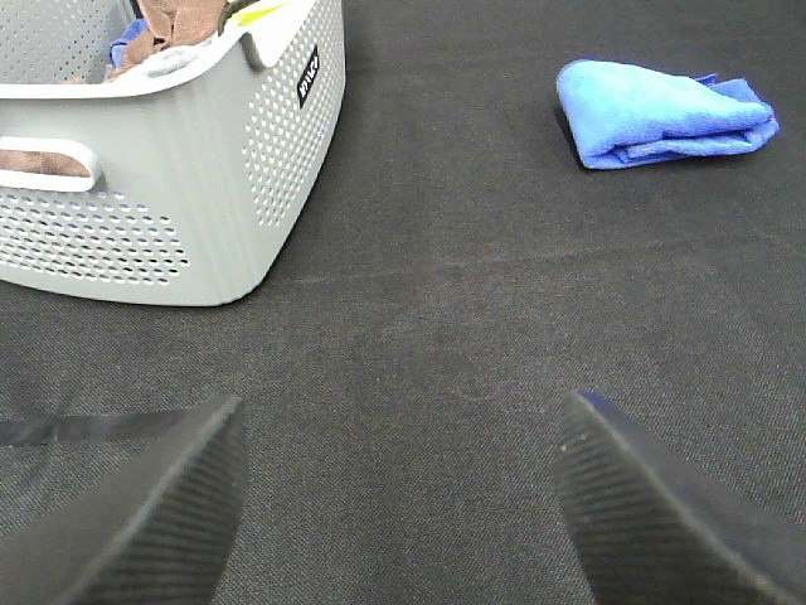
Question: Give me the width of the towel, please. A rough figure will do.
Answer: 7 centimetres

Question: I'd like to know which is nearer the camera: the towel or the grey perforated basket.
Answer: The grey perforated basket

